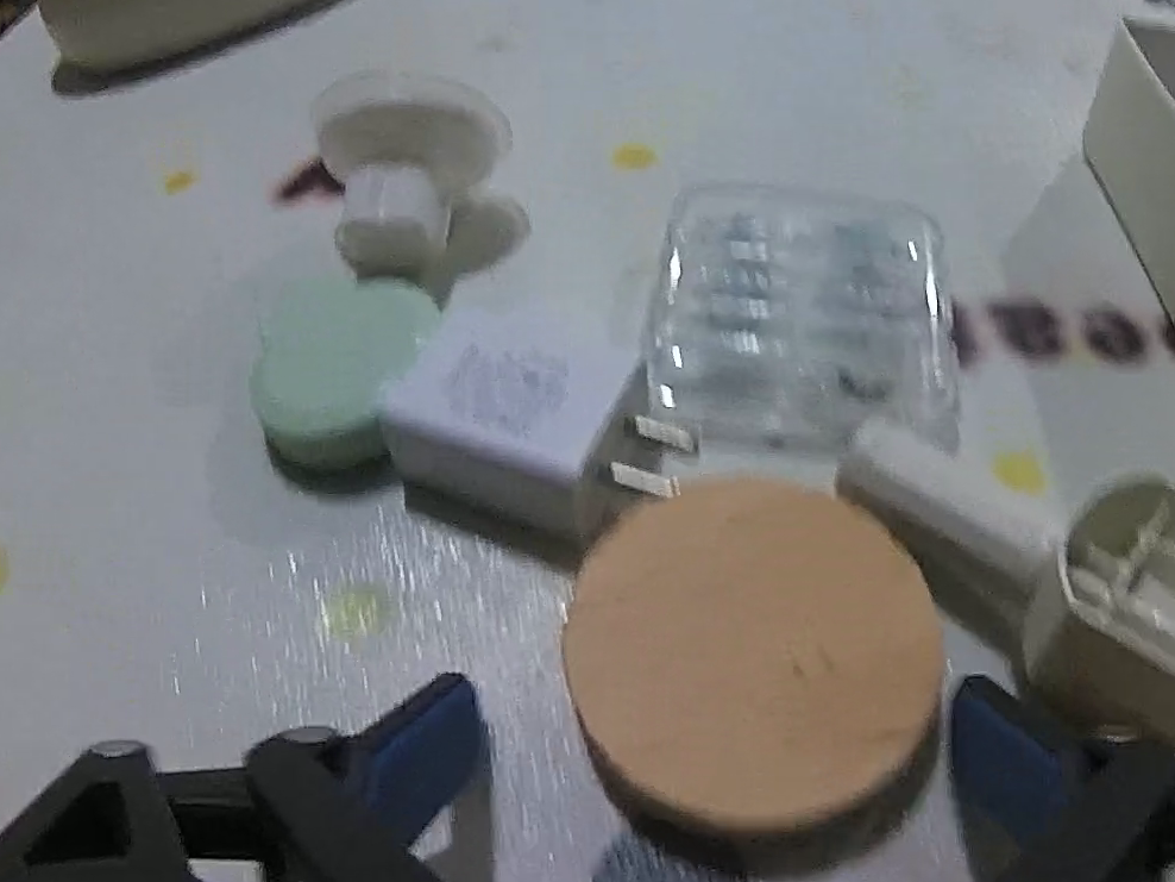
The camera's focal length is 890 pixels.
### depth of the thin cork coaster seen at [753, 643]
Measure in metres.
Estimated at 0.148 metres.

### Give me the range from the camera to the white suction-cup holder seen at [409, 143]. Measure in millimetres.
Somewhere near 200 millimetres.

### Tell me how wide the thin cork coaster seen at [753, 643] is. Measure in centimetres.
Maybe 6.5 centimetres.

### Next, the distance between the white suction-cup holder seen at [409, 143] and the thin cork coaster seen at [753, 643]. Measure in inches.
5.8 inches or so.

